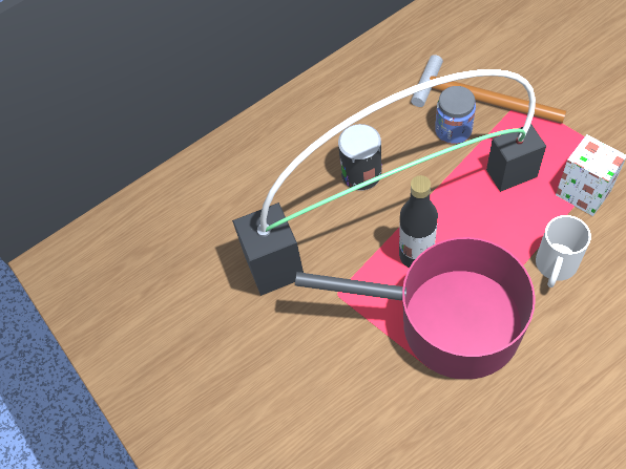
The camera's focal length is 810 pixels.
What's the range from the camera to the jar located at (455, 114)?

About 1.44 m.

Next, the distance between the jar located at (455, 114) and the hammer located at (483, 96).

About 0.13 m.

How much more distant than the mug located at (564, 239) is the spot at pixel (485, 65)?

About 0.22 m.

How far from the camera would you say the hammer located at (483, 96) is?

About 1.53 m.

So how far away from us is the can located at (359, 155) in this picture?

About 1.39 m.

In this picture, how far from the camera is the spot at pixel (581, 164)?

About 1.34 m.

how far the can located at (359, 155) from the spot at pixel (336, 293)

About 0.24 m.

